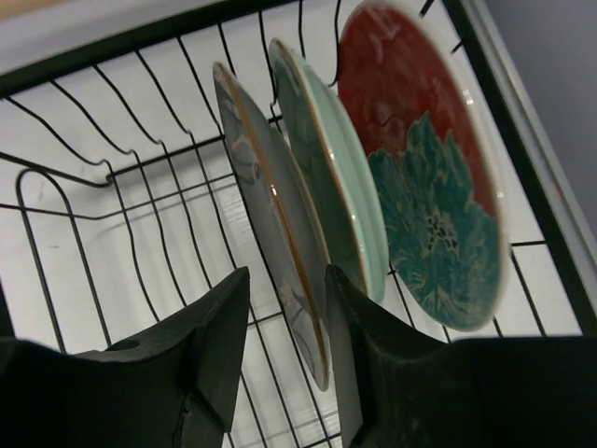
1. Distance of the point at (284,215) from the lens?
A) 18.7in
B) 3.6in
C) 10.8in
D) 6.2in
D
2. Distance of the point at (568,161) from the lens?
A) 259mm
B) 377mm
B
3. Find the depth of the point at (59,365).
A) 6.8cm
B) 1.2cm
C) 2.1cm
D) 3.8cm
D
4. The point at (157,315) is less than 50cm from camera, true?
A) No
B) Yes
B
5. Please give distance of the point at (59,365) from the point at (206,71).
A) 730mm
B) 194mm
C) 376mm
C
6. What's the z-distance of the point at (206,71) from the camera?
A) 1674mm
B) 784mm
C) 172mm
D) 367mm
D
